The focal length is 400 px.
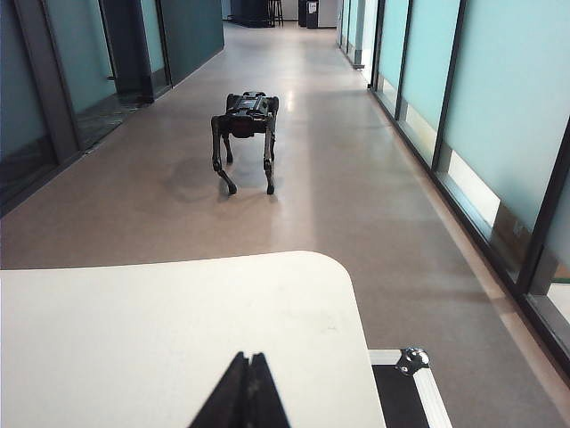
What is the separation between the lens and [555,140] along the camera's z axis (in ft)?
4.034

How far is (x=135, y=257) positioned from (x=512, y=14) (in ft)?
5.495

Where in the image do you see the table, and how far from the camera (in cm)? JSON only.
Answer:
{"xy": [160, 322], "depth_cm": 33.0}

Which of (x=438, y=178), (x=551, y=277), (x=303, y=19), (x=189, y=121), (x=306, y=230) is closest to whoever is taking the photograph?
(x=551, y=277)

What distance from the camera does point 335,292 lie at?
36.3 cm

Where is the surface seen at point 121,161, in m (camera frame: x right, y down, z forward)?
(-1.003, -0.302, 2.418)

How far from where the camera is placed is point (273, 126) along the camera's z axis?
6.881 feet

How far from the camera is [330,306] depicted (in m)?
0.347

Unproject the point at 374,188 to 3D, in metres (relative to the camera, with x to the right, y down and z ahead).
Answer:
(0.436, -0.124, 2.091)

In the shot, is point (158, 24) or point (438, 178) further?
point (158, 24)

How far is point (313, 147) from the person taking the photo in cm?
259.1

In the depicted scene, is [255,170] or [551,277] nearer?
[551,277]

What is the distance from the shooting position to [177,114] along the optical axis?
319.9 centimetres

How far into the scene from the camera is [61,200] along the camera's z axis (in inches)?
79.50

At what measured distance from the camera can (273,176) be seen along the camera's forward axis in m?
2.211

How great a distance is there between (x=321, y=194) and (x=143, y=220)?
850mm

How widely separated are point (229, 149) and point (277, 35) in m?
3.935

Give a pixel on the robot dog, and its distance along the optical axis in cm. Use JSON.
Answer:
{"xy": [246, 133], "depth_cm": 200.1}

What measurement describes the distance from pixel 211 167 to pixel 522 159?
1.567 metres
